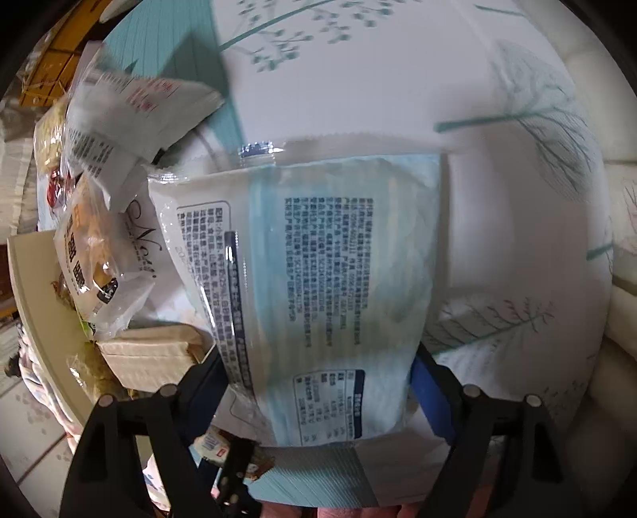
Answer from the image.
<question>The large pale-blue printed bag at (331, 279) to the spot at pixel (343, 349), how far, in metres?</question>
<answer>0.028 m.</answer>
<question>The spot at pixel (415, 385) to the spot at pixel (261, 414), how far, in metres?</question>
<answer>0.071 m.</answer>
<question>The spot at pixel (272, 252) to the spot at pixel (290, 309), how far, in metres?</question>
<answer>0.020 m.</answer>
<question>The spot at pixel (366, 95) to the spot at pixel (161, 348), how far, in metres?</question>
<answer>0.163 m.</answer>
<question>i need the depth for the large pale-blue printed bag at (331, 279)
Measure in metres.</question>
<answer>0.080 m.</answer>
<question>Is the spot at pixel (161, 348) less than 0.049 m from the camera?</question>
<answer>No.</answer>
<question>Depth check: which is nearer the camera, the spot at pixel (261, 414) or the spot at pixel (272, 252)?</question>
<answer>The spot at pixel (272, 252).</answer>
